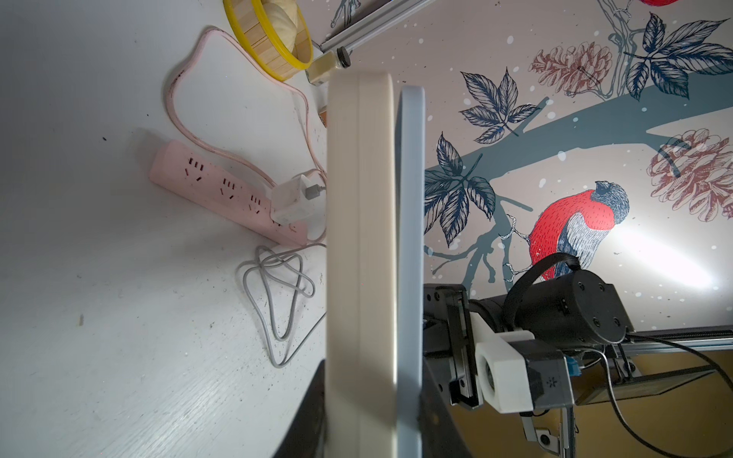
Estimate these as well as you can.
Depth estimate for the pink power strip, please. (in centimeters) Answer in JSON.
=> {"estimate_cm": 27.2}
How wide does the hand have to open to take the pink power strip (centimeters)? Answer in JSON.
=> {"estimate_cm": 4.8}
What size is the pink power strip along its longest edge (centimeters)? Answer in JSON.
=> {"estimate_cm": 22.6}
